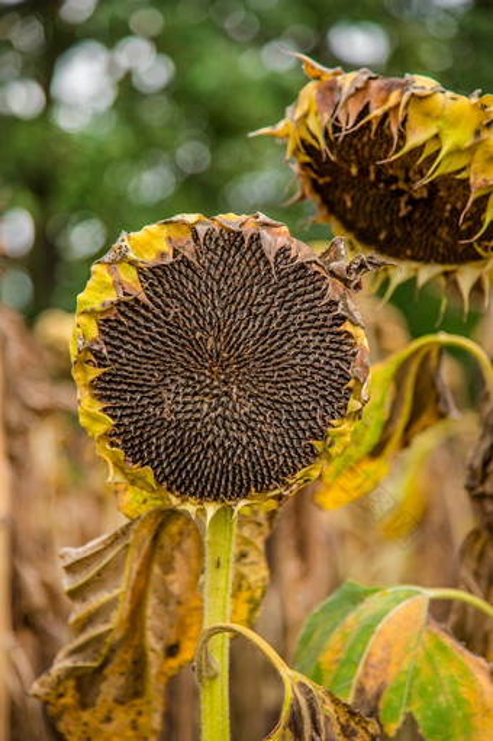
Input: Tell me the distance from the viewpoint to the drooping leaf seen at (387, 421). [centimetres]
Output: It's about 98.9 cm away.
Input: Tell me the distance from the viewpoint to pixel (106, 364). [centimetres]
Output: It's about 71.3 cm away.
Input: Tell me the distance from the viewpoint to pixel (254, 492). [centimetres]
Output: It's about 72.2 cm away.
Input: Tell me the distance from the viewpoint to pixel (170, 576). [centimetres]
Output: It's about 84.8 cm away.
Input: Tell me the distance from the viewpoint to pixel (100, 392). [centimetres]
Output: It's about 71.3 cm away.
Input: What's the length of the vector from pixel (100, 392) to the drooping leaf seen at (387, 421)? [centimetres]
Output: Best guess: 32.4 cm.
